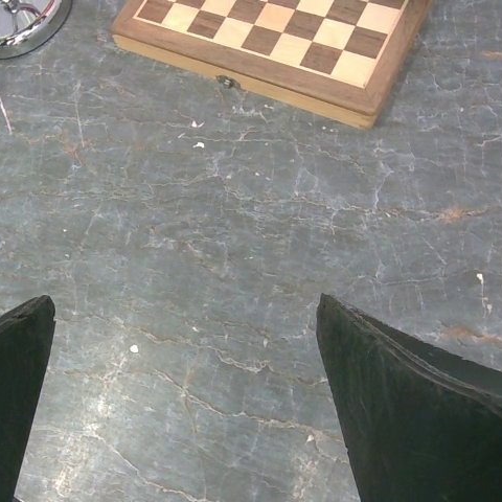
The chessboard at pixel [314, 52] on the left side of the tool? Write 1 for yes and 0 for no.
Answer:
0
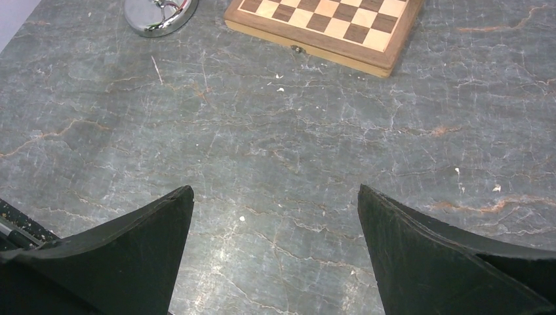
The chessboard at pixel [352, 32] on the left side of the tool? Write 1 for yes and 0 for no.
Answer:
0
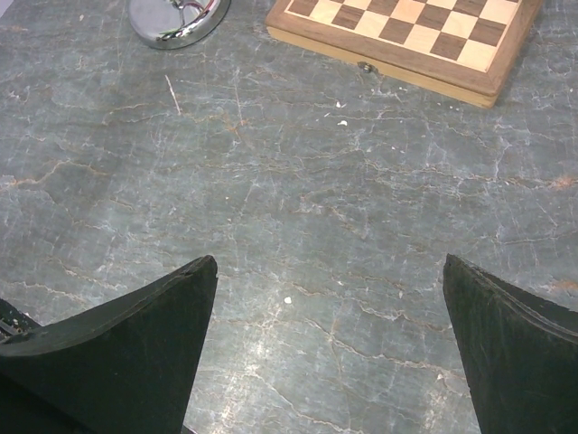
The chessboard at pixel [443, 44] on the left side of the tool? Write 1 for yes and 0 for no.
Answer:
0
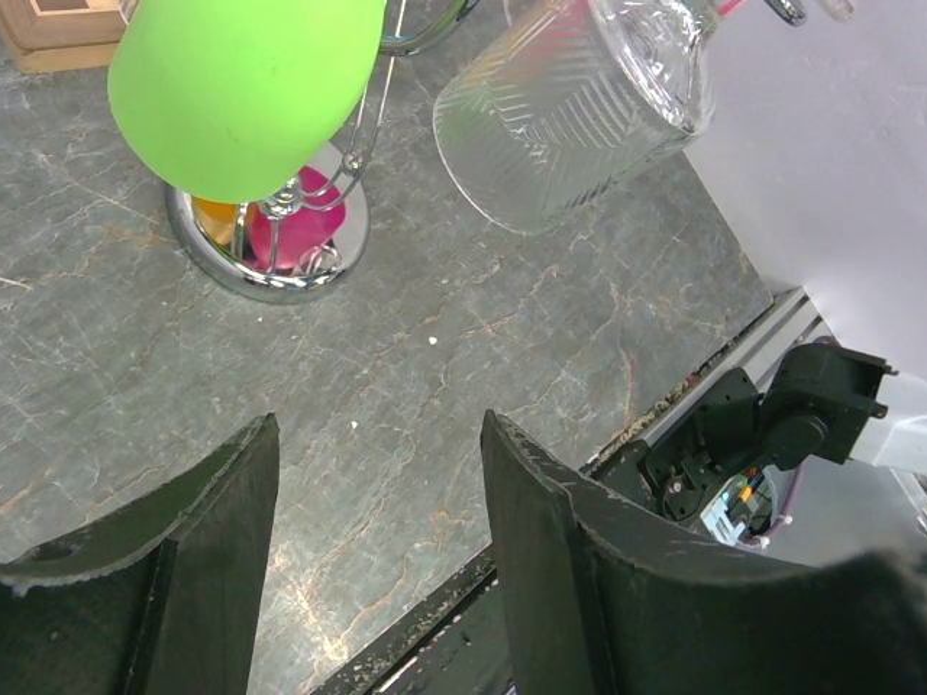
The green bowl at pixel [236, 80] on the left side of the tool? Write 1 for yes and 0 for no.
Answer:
1
